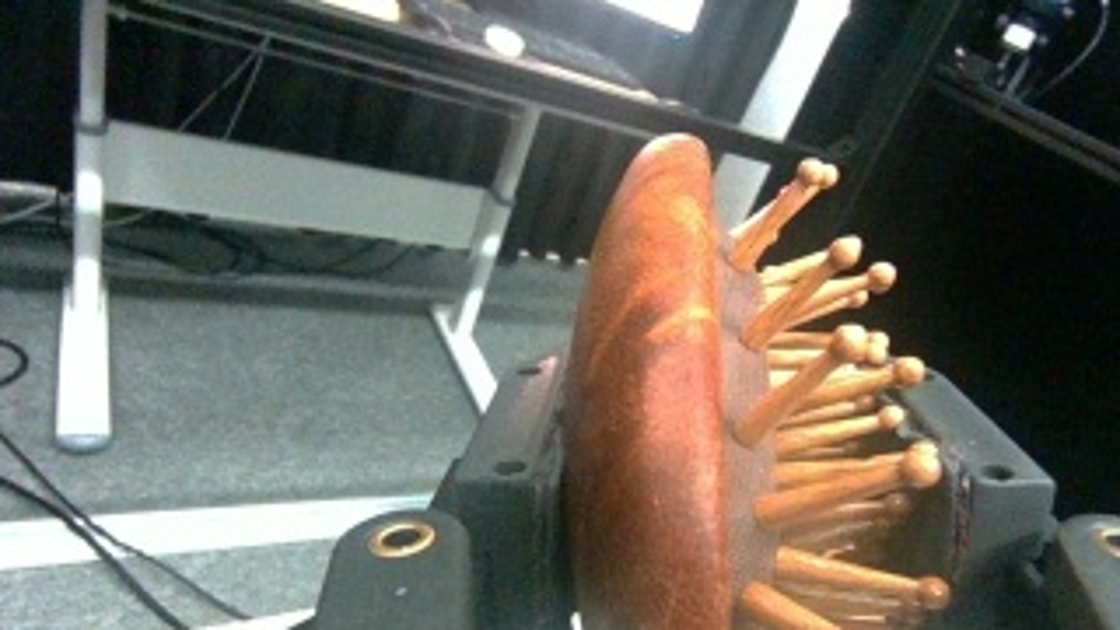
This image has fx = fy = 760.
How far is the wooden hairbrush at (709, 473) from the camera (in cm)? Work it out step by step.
Actual span: about 4.0 cm
Edges: (567, 481), (934, 461)
Span in the image = sqrt((934 - 567)^2 + (481 - 461)^2) = 368 px
Distance from the camera = focal length * actual span / span in the image = 760 * 4.0 / 368 = 8.3 cm
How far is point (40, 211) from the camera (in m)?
1.569
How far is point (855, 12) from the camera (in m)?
1.209
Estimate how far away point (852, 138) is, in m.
1.329
